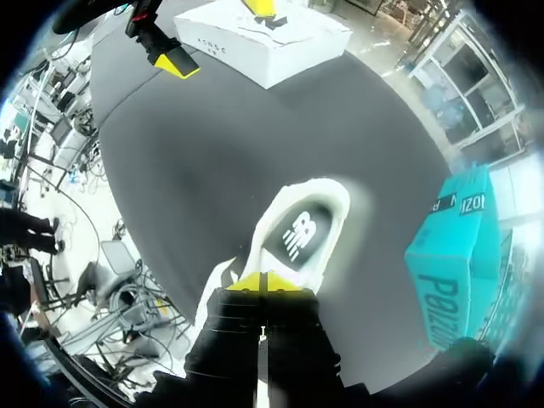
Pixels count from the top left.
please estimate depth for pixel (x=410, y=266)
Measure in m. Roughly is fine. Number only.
0.25
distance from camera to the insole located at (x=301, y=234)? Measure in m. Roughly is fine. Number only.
0.21
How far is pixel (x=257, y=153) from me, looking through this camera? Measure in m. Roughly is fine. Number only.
0.28
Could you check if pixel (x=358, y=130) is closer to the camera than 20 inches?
Yes.
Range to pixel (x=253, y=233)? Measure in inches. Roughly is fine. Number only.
10
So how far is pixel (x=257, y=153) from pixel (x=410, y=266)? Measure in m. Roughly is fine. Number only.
0.36
